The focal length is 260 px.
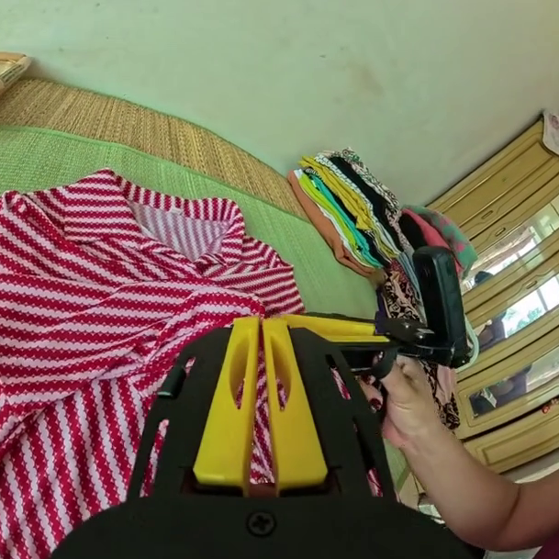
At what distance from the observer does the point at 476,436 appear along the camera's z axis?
1.133 m

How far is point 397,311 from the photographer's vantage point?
73.2cm

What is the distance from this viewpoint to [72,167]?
0.929 feet

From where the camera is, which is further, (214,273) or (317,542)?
(214,273)

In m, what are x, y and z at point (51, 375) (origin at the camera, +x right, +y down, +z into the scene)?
(-0.176, 0.066, 0.141)

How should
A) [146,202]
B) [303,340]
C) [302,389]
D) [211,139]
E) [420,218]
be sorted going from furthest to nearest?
[420,218]
[211,139]
[146,202]
[303,340]
[302,389]

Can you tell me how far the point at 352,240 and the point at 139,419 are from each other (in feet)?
2.241

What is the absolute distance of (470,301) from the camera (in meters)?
1.337

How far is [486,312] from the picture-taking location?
4.133ft

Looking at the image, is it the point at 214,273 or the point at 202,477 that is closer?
the point at 202,477

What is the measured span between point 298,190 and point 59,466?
907 millimetres

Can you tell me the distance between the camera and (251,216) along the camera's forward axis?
550mm

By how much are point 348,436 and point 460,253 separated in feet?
4.257

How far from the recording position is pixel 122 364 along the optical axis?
18.9 centimetres

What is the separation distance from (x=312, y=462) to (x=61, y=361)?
0.208 meters

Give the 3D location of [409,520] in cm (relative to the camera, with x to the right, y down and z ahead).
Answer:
(3.2, 5.2, 3.7)

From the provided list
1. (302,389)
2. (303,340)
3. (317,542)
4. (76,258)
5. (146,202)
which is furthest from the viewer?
(146,202)

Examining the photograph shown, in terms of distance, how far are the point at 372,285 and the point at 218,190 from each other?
2.113 feet

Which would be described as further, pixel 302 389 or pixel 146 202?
pixel 146 202

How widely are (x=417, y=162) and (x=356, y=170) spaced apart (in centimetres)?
71.1

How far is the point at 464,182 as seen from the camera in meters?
1.393

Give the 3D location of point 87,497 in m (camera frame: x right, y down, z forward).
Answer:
(-0.136, 0.147, 0.104)

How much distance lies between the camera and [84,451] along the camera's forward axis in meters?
0.125
